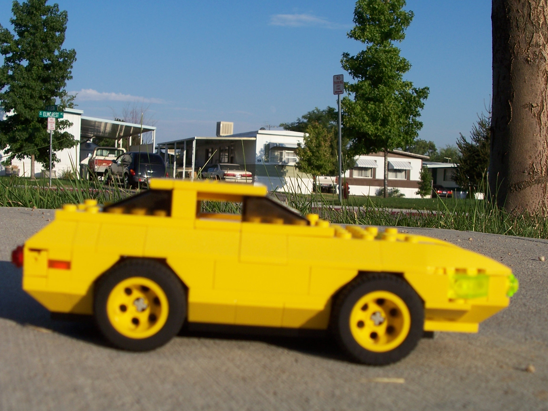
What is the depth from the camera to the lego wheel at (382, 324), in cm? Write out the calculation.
Opposite edges: (330, 318), (423, 318)
Physical span parallel to the image plane: about 4.8 cm
Span in pixels = 423 - 330 = 93 px
Focal length: about 790 px
Depth = focal length * physical span / span in pixels = 790 * 4.8 / 93 = 40.8 cm
